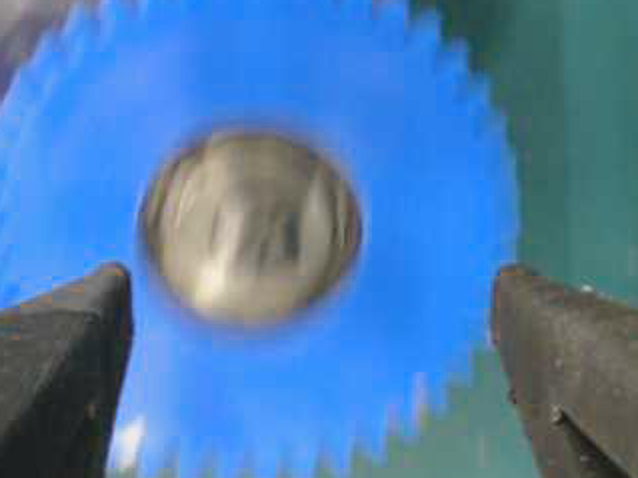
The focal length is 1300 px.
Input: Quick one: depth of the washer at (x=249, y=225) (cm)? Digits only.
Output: 18.4
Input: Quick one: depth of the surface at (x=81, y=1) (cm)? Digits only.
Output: 21.5
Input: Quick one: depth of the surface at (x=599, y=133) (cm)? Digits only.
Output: 26.9
